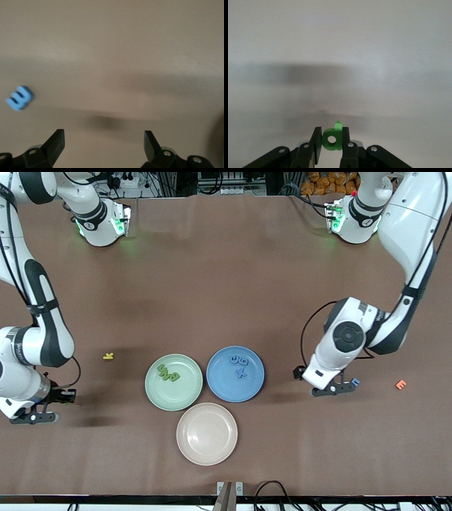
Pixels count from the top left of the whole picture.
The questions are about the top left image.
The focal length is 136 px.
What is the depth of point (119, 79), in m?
0.20
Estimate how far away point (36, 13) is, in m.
0.20
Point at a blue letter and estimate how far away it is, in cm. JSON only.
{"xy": [19, 98], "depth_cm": 20.6}
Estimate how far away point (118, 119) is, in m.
0.21
